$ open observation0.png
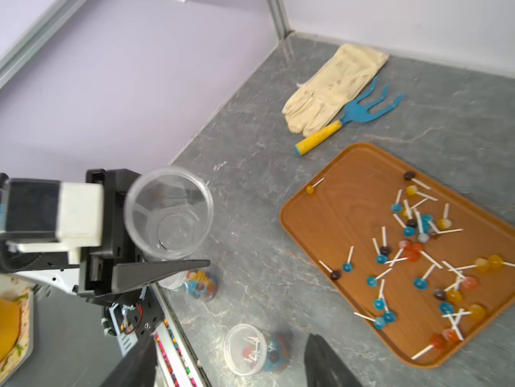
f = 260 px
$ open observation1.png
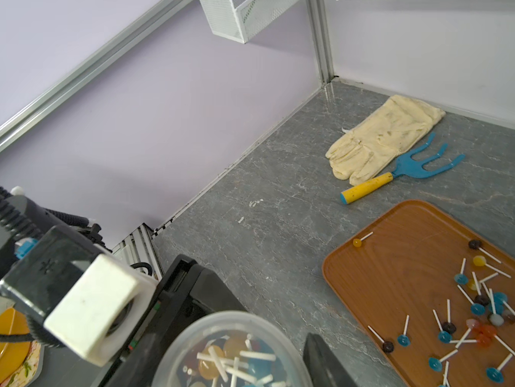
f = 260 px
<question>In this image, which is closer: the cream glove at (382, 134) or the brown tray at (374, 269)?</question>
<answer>the brown tray</answer>
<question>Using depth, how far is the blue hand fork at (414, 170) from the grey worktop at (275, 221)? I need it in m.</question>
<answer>0.284 m</answer>
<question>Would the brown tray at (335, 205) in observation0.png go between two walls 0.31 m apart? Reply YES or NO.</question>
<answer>YES</answer>
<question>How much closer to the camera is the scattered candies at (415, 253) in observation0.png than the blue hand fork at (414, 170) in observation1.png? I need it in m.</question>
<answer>0.128 m</answer>
